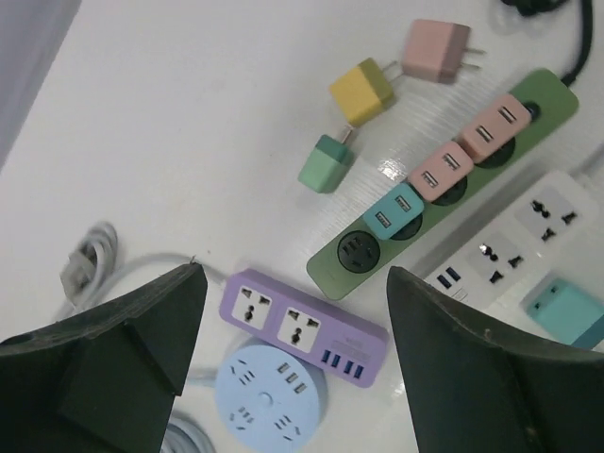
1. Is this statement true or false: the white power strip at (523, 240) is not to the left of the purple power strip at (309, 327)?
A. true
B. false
A
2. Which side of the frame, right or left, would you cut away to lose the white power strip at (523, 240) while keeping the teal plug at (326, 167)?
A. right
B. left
A
